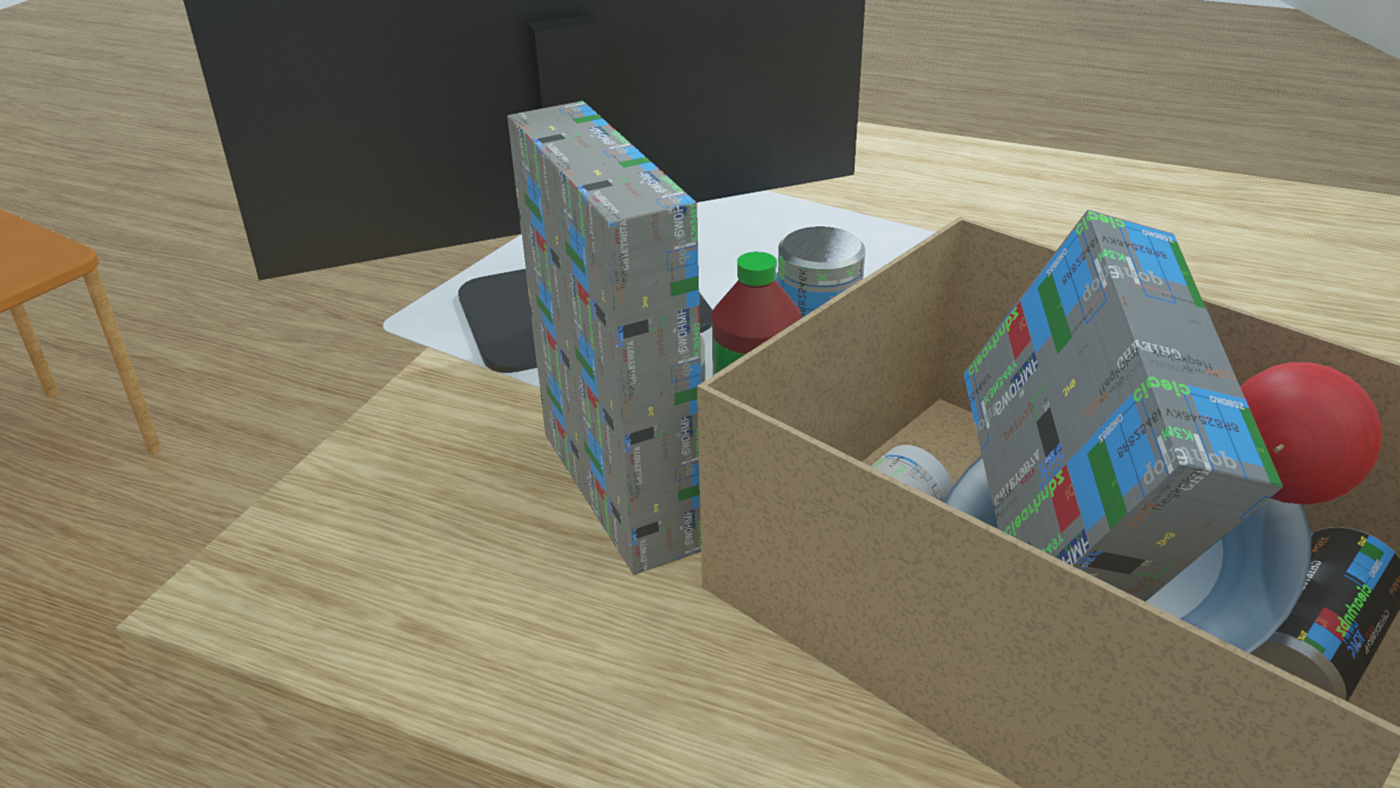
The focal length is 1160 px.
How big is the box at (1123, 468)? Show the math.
Actual size ≈ 20.4 cm
Edges: (1039, 272), (1171, 579)
Size in the image = √((1171 - 1039)² + (579 - 272)²) = 334 px
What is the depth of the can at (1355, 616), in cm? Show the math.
Actual size ≈ 5.5 cm
Edges: (1303, 590), (1386, 633)
Size in the image = √((1386 - 1303)² + (633 - 590)²) = 93 px
Depth = focal length × actual size / size in the image = 1160 × 5.5 / 93 = 68.6 cm
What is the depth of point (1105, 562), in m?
0.637
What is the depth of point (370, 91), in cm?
93.2
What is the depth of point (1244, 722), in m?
0.539
